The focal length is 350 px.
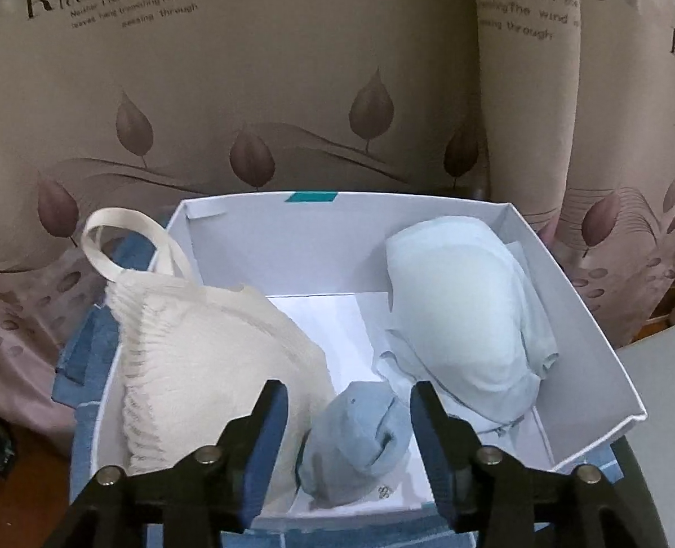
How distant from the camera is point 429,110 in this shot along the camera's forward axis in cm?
38.3

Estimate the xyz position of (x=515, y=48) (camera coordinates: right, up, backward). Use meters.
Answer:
(0.145, 0.190, -0.216)

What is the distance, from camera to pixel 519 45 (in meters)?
0.21

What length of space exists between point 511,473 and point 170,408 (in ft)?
0.50

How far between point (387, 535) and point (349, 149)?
40.7cm

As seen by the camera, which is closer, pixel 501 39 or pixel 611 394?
pixel 611 394

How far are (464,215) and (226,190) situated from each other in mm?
311

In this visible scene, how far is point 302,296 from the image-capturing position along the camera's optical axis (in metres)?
0.34

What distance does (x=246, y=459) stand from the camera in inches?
2.91

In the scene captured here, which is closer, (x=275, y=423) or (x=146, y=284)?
(x=275, y=423)

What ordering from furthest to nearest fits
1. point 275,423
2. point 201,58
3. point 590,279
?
point 590,279 → point 201,58 → point 275,423

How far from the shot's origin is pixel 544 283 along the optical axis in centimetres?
23.3

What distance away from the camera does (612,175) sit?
32.2 cm

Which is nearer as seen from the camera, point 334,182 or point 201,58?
point 201,58

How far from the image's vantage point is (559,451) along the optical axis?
0.20 meters

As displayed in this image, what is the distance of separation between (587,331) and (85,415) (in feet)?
1.32

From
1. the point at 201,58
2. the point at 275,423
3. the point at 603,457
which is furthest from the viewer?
the point at 201,58

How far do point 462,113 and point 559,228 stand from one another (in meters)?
0.20

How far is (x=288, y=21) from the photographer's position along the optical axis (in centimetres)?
29.0

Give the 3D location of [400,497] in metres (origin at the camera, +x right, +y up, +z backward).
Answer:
(0.043, -0.156, -0.205)

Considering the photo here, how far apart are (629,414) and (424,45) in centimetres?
38.9

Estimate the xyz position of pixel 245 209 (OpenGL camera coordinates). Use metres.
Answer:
(-0.077, 0.054, -0.280)

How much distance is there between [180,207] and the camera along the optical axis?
0.26m
